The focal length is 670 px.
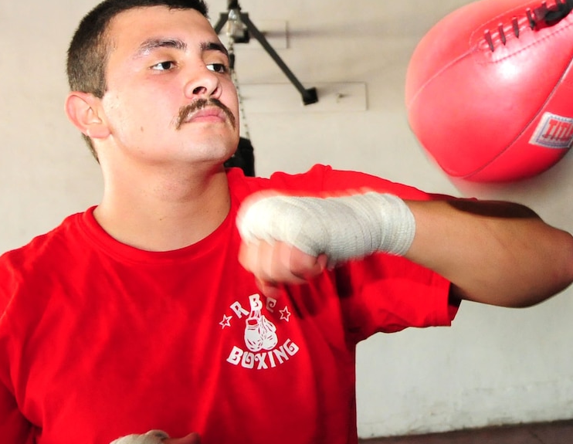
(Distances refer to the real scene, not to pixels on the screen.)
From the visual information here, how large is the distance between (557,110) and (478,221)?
0.32 metres

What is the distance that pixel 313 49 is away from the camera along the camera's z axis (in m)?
3.14

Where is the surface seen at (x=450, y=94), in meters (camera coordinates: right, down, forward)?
(0.30, -0.23, 1.19)

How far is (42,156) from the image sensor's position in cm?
314

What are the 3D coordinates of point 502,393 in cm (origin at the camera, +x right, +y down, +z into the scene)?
(107, 85, 325)

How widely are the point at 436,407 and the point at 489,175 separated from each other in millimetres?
2253

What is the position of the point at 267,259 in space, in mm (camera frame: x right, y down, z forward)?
(-22, 45, 796)

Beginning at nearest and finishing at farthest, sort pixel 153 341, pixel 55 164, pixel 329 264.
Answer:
pixel 329 264 < pixel 153 341 < pixel 55 164

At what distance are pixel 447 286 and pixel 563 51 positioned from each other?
43 centimetres

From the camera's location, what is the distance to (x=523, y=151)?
117 centimetres

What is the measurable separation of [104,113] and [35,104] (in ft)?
7.09

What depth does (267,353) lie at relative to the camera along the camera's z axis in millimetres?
1012

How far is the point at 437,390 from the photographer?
3.24m

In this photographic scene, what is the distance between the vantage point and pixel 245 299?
104 cm

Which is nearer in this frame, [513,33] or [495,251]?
[495,251]

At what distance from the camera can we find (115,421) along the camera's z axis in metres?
0.95

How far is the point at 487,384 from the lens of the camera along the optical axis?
325 centimetres

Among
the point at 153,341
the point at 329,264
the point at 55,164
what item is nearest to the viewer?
the point at 329,264

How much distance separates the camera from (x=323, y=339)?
1061 mm

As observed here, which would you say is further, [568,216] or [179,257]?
[568,216]

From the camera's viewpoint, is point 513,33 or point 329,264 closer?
point 329,264

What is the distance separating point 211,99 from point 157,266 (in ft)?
0.92

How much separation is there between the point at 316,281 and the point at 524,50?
0.52m
